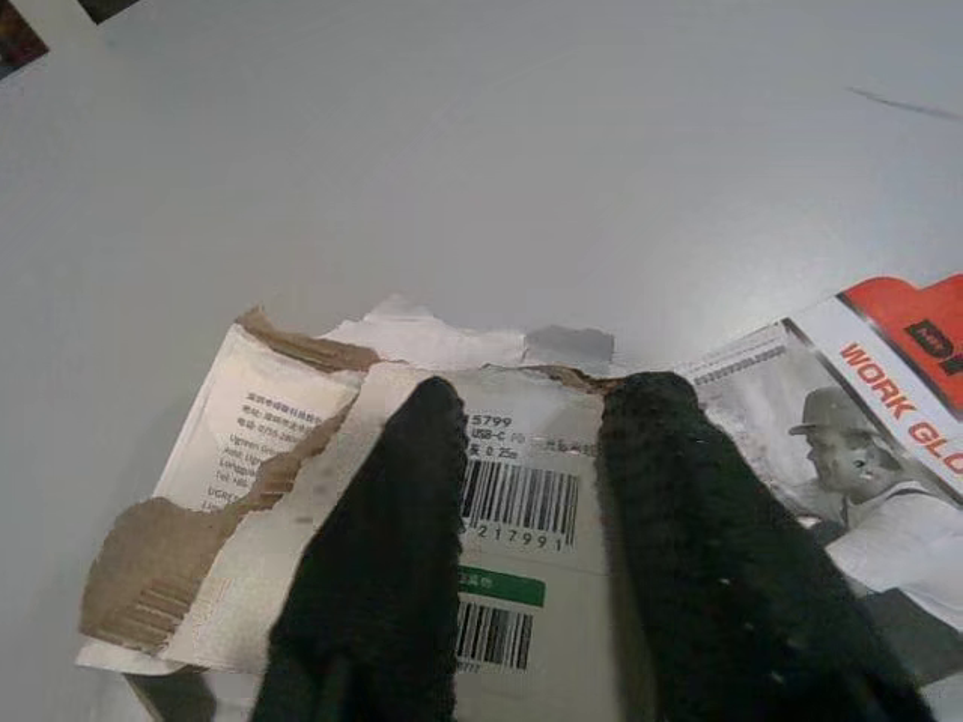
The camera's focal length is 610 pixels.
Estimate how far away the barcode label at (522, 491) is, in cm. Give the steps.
Actual size ≈ 1.0 cm
Edges: (516, 525), (527, 466)
Apparent size = sqrt((527 - 516)^2 + (525 - 466)^2) = 60 px
Distance = focal length * actual size / apparent size = 610 * 1.0 / 60 = 10.2 cm
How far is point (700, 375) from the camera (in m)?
0.133
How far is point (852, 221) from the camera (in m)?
0.156
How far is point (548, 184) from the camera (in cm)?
19.6
